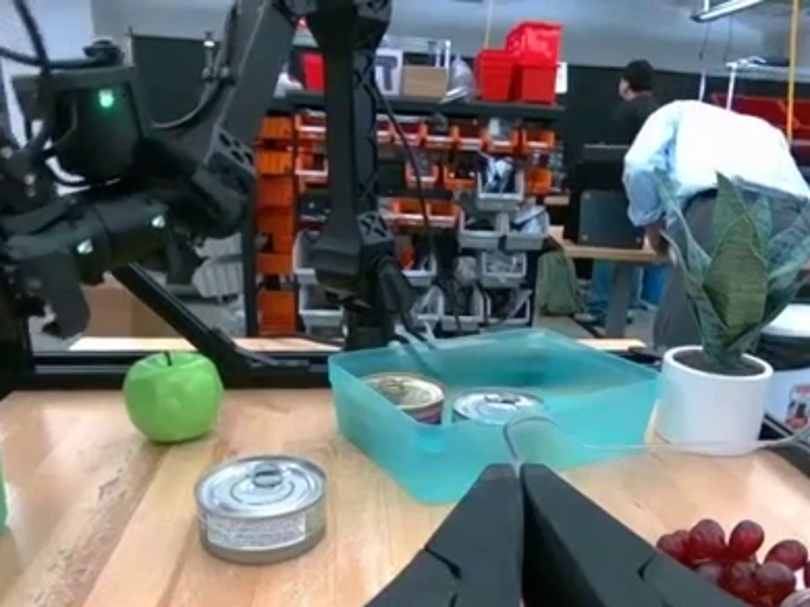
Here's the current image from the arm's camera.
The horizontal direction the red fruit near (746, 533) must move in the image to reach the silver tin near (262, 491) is left.
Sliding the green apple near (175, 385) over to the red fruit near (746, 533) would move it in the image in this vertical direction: down.
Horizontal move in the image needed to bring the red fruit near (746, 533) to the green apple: left.
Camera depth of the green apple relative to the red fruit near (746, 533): farther.
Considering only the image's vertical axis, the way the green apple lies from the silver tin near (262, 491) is up.
